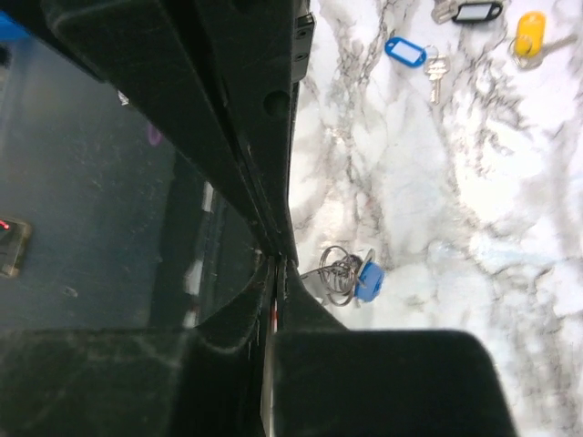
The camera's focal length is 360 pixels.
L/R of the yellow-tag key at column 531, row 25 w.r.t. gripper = right
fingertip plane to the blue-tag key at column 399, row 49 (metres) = 0.302
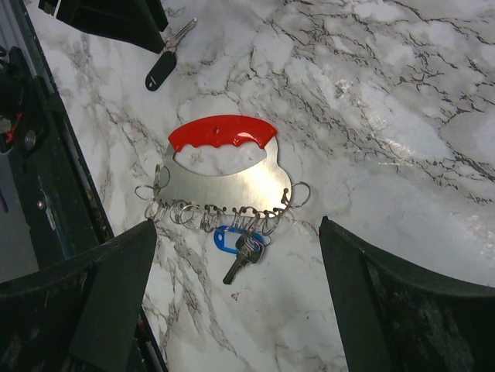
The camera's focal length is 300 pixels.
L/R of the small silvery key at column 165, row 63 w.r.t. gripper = left
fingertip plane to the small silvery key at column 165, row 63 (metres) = 0.223
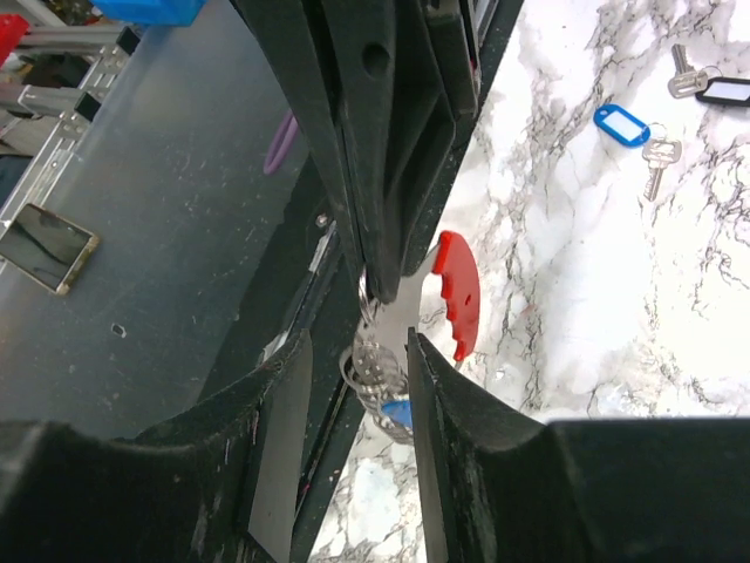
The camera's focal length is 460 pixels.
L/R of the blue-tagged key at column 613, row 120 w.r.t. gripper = right
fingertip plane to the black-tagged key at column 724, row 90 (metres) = 0.240
